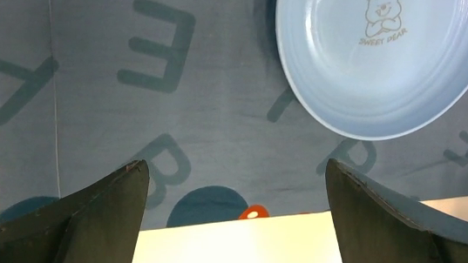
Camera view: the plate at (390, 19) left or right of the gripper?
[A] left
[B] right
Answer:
[B] right
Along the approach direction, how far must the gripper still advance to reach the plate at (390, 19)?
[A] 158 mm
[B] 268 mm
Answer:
[A] 158 mm
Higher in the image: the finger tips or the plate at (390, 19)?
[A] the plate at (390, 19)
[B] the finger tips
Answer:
[A] the plate at (390, 19)
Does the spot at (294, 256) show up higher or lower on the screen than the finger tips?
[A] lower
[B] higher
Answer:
[A] lower
